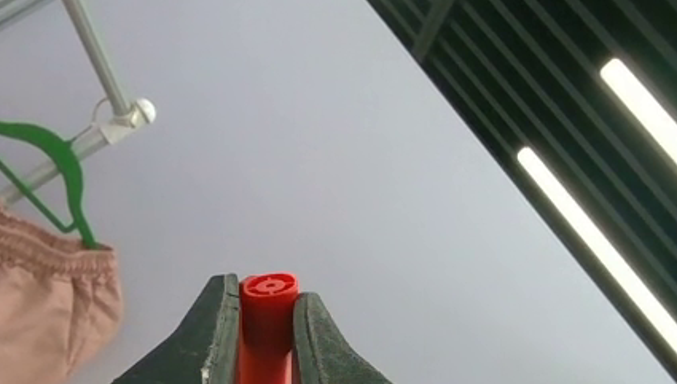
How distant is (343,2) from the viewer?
1.035m

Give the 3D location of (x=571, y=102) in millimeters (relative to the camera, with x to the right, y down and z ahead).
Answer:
(1030, -397, 3211)

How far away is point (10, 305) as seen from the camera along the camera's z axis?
0.689 m

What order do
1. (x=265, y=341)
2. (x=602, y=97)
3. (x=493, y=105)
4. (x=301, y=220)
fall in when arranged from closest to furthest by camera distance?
(x=265, y=341)
(x=301, y=220)
(x=602, y=97)
(x=493, y=105)

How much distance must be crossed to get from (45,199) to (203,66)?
13.00 inches

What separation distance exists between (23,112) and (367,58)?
0.486 m

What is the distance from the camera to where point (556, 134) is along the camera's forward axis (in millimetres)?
3377

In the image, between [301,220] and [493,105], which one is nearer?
[301,220]

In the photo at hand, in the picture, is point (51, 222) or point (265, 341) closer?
point (265, 341)

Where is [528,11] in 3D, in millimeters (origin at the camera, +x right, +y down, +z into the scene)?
(833, -800, 3190)

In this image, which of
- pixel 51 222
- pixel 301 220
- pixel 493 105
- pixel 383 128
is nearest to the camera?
pixel 51 222

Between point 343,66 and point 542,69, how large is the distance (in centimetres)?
246.0

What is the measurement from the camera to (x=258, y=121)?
952mm

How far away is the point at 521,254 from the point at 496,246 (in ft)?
0.116

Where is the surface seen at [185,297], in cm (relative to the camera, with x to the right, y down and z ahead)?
(-19.6, 13.4, 85.6)

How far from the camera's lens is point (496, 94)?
355.8cm

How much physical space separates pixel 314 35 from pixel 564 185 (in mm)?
2770

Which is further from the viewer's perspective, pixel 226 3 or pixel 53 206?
pixel 226 3

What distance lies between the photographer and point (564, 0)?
299.8 cm

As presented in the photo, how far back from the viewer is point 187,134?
0.930m

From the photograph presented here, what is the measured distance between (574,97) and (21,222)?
9.416ft

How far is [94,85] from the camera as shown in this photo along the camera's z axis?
0.921 m

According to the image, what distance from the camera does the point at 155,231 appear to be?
34.56 inches
